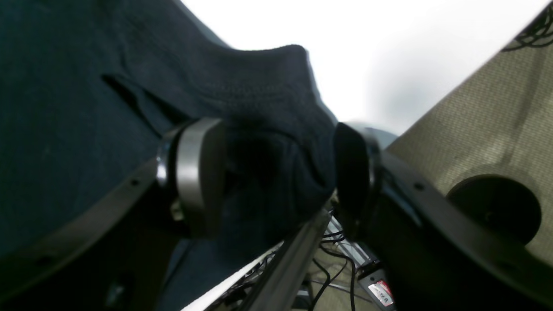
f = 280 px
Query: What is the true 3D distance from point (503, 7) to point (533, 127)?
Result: 0.800 m.
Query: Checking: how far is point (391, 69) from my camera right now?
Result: 0.124 m.
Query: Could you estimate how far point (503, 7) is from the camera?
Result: 0.107 m.
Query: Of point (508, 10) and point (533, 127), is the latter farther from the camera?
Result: Yes.
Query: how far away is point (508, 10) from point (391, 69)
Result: 0.045 m.
